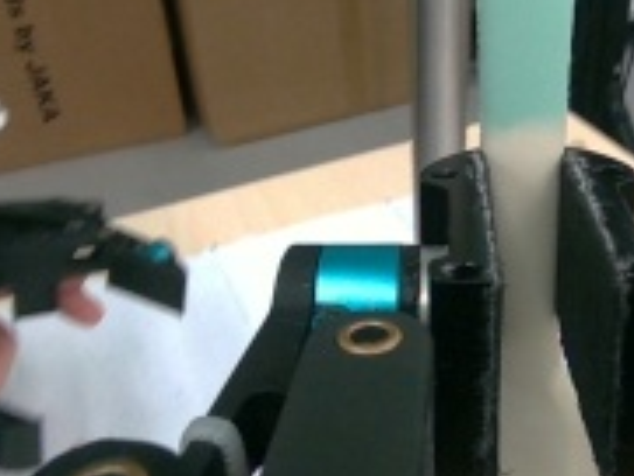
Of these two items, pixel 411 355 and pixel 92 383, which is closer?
pixel 411 355

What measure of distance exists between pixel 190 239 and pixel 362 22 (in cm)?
148.8

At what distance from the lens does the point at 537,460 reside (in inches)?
3.88

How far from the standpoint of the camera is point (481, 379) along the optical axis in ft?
0.253

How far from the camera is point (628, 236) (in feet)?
0.254

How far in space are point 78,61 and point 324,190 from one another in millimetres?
1413

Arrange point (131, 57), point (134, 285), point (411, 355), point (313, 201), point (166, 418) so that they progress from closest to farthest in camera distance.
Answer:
point (411, 355) → point (134, 285) → point (166, 418) → point (313, 201) → point (131, 57)

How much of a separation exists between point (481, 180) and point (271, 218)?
19.08 inches

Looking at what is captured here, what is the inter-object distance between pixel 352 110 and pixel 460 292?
2.020m

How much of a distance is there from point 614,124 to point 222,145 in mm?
977

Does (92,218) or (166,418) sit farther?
(166,418)

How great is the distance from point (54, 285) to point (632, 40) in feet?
7.543

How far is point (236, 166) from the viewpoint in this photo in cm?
191.8

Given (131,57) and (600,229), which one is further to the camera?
(131,57)

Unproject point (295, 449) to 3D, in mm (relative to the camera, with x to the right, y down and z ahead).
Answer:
(-1, 15, 57)

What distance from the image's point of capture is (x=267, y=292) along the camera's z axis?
48.9cm

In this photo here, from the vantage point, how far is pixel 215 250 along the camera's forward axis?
1.736ft

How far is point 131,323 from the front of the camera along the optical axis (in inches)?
18.88

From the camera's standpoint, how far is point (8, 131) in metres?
1.883

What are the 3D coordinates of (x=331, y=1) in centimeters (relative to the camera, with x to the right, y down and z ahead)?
(3.7, -58.4, 186.7)

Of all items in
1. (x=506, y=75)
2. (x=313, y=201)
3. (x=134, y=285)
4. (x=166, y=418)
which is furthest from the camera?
(x=313, y=201)

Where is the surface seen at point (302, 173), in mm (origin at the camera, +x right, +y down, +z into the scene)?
(-9, -53, 624)

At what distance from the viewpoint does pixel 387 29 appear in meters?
1.967
